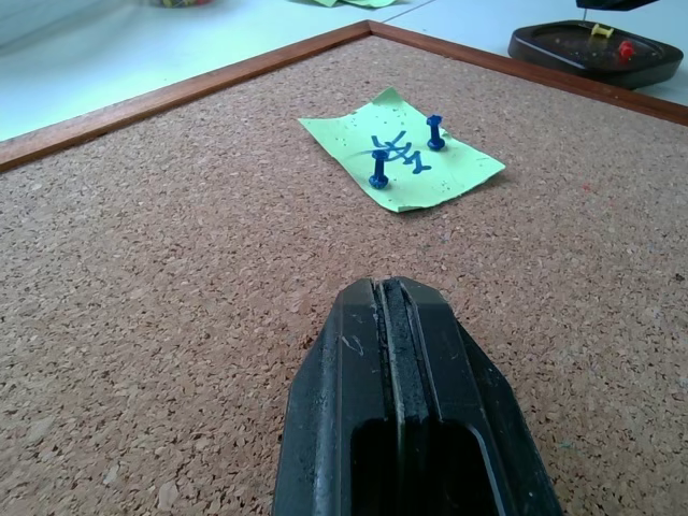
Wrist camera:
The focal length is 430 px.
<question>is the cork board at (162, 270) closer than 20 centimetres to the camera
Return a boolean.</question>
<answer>True</answer>
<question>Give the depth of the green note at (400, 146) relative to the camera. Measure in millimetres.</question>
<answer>176 millimetres.</answer>
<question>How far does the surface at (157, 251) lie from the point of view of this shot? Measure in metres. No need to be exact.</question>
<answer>0.13 metres.</answer>
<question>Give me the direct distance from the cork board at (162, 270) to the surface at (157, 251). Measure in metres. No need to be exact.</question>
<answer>0.01 metres.</answer>
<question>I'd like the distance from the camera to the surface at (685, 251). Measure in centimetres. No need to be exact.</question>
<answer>13 centimetres.</answer>
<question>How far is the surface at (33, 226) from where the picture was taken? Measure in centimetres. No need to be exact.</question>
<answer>14 centimetres.</answer>
